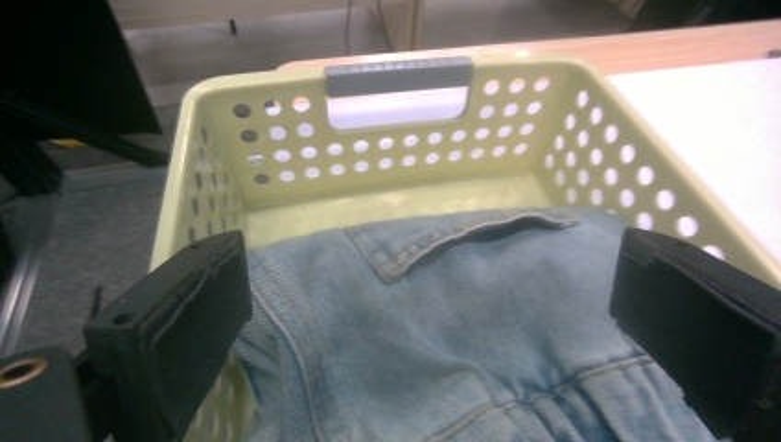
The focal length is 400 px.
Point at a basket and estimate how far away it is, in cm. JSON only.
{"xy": [544, 142], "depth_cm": 25.3}
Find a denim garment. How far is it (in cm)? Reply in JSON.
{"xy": [431, 334], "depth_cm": 15.0}
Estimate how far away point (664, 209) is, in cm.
17.5
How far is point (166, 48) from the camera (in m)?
1.456
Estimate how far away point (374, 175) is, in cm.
25.0
